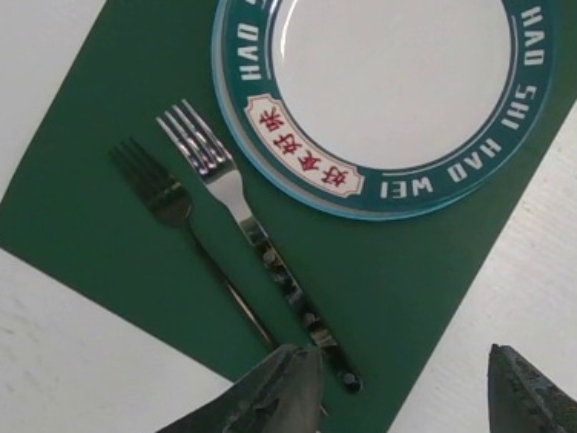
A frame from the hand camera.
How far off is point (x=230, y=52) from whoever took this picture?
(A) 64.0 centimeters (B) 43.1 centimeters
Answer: (B) 43.1 centimeters
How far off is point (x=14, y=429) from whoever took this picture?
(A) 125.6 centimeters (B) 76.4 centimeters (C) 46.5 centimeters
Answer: (C) 46.5 centimeters
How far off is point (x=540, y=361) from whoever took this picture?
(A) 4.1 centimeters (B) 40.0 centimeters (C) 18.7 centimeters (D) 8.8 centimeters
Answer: (B) 40.0 centimeters
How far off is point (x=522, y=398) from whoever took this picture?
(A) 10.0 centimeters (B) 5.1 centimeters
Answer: (A) 10.0 centimeters
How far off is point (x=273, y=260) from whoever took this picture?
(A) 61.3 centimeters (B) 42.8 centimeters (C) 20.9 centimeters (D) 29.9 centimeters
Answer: (B) 42.8 centimeters
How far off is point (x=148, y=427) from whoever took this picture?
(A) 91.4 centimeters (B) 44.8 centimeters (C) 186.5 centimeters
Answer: (B) 44.8 centimeters
